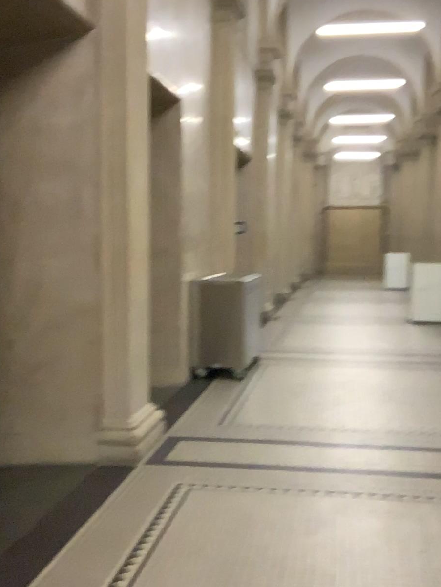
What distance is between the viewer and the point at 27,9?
167 inches

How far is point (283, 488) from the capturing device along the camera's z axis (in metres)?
4.57

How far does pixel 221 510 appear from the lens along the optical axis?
420cm

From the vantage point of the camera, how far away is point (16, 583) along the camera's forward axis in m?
3.34

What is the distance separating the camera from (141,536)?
3.84m

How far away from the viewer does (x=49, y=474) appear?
16.0 ft

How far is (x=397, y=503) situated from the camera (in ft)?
14.2
